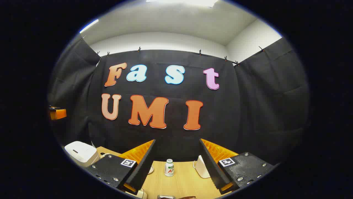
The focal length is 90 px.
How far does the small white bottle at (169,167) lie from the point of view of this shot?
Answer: approx. 400 mm
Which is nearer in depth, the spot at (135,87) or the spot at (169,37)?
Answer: the spot at (135,87)
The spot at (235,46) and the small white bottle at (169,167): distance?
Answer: approx. 2472 mm
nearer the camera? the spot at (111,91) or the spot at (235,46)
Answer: the spot at (111,91)
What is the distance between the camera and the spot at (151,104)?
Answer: approx. 775 mm
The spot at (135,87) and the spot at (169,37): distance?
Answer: approx. 1202 mm
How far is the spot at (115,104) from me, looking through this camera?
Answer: approx. 754 mm
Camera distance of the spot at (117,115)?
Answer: approx. 742 mm
